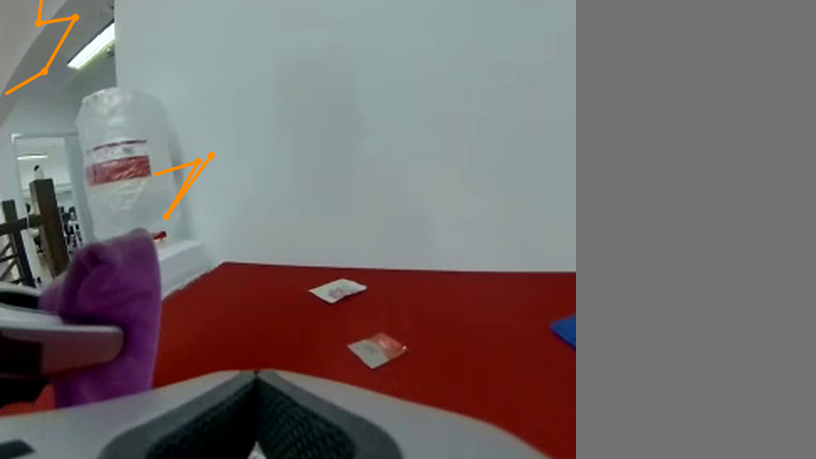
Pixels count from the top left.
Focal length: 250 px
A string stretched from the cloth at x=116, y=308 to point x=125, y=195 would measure 57.8 cm.
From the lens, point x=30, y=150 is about 297.8 cm away.
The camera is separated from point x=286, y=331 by 42.5 cm.
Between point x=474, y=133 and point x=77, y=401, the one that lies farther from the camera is point x=474, y=133.
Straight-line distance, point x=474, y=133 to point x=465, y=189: 13.3 cm.
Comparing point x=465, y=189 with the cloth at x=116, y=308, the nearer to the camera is the cloth at x=116, y=308.
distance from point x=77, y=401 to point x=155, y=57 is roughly 103.4 cm
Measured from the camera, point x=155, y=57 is 74.5 cm away.
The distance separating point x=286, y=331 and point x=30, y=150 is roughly 530.2 cm.
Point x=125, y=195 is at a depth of 58.1 cm.
